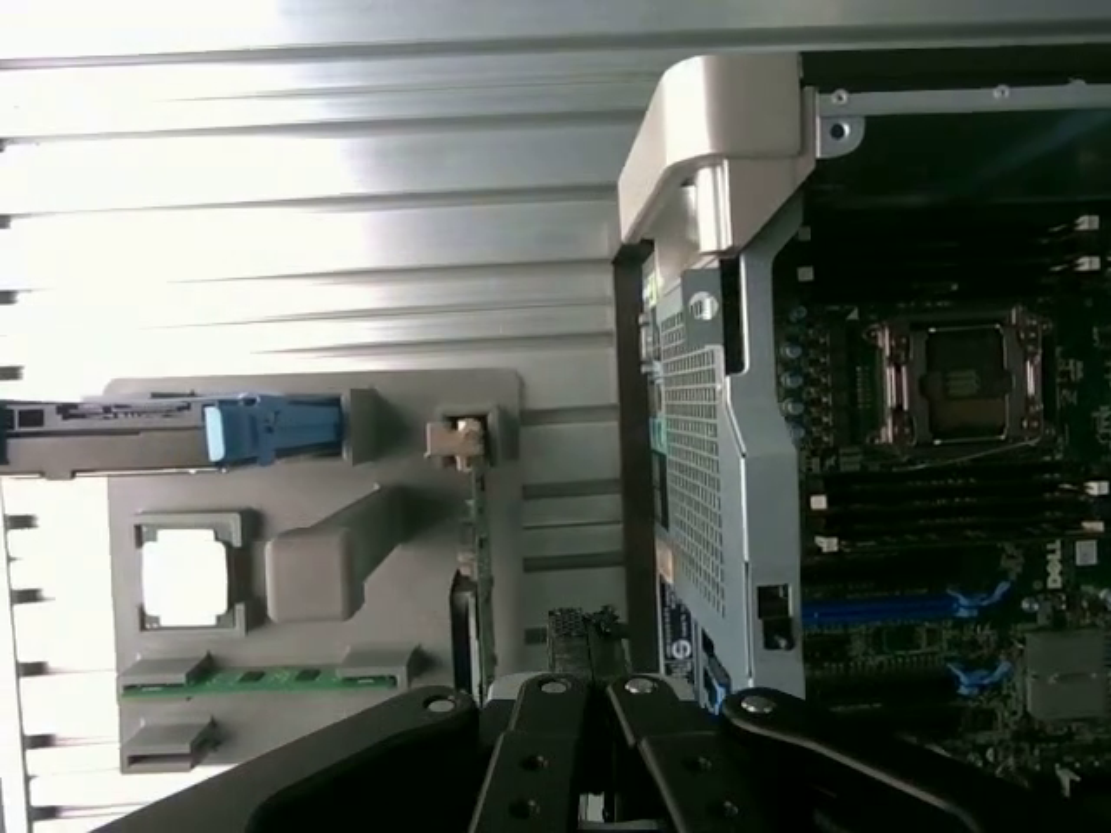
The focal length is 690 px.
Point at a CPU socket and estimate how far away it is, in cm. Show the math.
Position in the image: (962, 373)
Endpoints: (882, 383), (1040, 373)
Apparent span = √((1040 - 882)² + (383 - 373)²) = 158 px
Real span ≈ 8.5 cm
Distance from the camera = focal length × real span / apparent span = 690 × 8.5 / 158 = 37.1 cm
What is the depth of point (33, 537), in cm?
36.6
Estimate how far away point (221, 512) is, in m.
0.348
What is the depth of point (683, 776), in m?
0.081
